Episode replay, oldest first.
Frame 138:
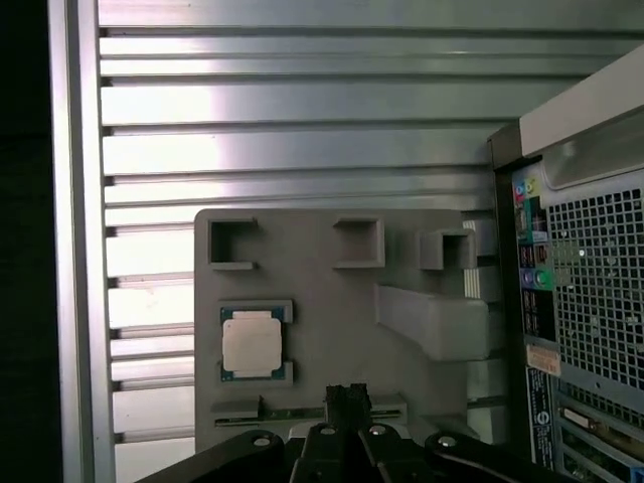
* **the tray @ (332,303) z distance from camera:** 31.7 centimetres.
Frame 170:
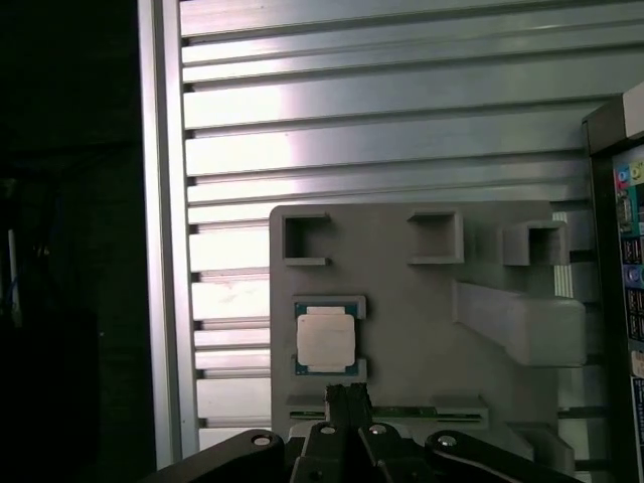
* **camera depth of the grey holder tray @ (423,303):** 30.6 centimetres.
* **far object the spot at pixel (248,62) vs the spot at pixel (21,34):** The spot at pixel (21,34).
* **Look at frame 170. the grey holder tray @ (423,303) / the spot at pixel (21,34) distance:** 156.4 centimetres.
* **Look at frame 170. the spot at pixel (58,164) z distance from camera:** 120.1 centimetres.
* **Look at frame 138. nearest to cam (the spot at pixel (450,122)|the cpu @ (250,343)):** The cpu @ (250,343).
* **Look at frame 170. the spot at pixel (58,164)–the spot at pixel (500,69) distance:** 129.6 centimetres.
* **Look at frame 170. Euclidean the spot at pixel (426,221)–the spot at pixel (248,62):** 19.6 centimetres.
